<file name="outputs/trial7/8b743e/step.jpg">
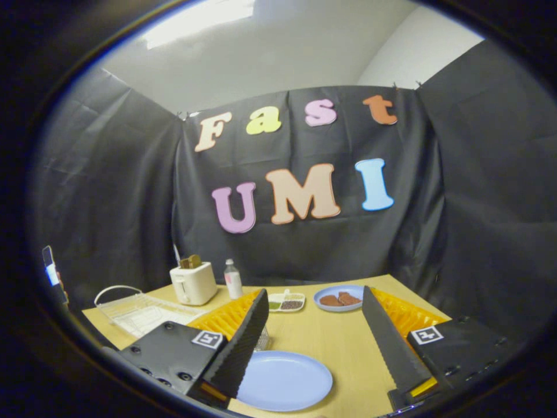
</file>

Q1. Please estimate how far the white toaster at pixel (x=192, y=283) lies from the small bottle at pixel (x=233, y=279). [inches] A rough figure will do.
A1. 7in.

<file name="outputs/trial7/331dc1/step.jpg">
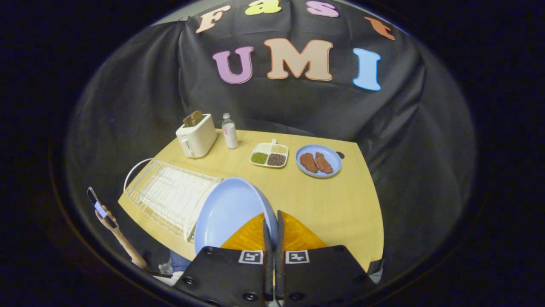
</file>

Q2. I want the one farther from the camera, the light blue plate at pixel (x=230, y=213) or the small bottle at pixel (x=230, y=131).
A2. The small bottle.

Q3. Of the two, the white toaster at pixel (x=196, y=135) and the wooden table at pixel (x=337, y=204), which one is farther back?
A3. The white toaster.

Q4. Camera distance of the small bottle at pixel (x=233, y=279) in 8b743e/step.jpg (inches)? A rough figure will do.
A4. 29in.

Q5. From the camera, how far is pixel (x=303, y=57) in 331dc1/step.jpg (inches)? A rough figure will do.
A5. 22in.

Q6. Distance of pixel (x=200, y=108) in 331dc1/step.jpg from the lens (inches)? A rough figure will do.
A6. 40in.

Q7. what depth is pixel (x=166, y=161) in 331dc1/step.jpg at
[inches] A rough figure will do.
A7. 25in.

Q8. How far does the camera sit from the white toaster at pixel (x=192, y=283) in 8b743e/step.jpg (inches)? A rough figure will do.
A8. 26in.

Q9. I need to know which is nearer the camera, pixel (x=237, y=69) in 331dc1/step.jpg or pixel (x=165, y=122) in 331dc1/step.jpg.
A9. Pixel (x=237, y=69) in 331dc1/step.jpg.

